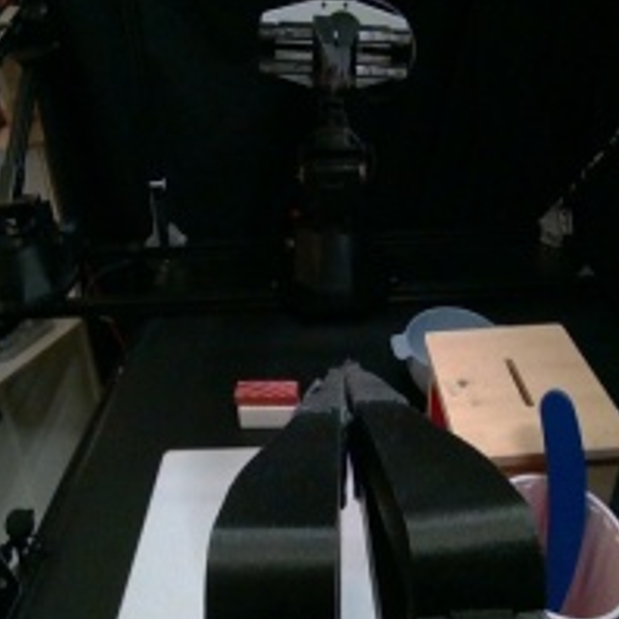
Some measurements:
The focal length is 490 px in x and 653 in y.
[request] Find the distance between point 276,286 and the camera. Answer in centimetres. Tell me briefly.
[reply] The camera sees point 276,286 at a depth of 81.0 centimetres.
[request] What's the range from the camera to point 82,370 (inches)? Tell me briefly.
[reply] Point 82,370 appears at a camera distance of 51.7 inches.
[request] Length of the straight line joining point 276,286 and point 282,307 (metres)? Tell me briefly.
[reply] The distance from point 276,286 to point 282,307 is 0.053 metres.
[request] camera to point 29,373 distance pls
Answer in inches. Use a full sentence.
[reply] The estimated depth of point 29,373 from the camera is 44.9 inches.
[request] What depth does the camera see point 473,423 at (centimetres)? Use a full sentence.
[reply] Relative to the camera, point 473,423 sits at a depth of 41.8 centimetres.
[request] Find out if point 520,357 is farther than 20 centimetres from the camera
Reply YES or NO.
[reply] YES
